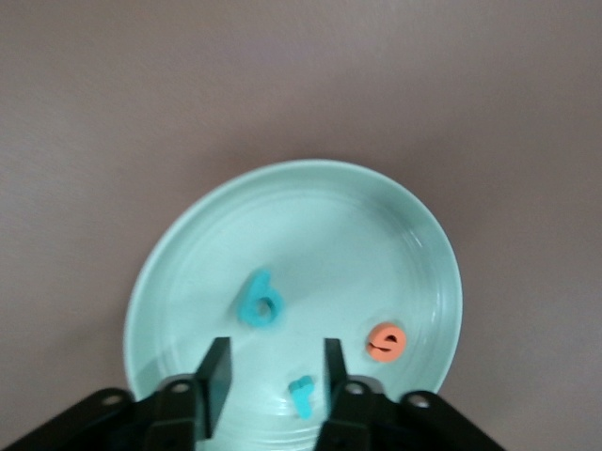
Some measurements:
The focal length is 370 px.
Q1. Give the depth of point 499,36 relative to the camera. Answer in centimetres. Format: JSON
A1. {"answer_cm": 23.9}

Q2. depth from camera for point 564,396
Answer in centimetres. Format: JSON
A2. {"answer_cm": 31.1}

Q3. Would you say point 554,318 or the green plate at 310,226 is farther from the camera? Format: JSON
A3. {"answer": "point 554,318"}

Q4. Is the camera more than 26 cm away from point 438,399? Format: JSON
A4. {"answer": false}

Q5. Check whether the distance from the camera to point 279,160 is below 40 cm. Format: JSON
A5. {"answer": true}

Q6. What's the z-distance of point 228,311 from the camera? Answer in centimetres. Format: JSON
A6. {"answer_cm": 21.4}

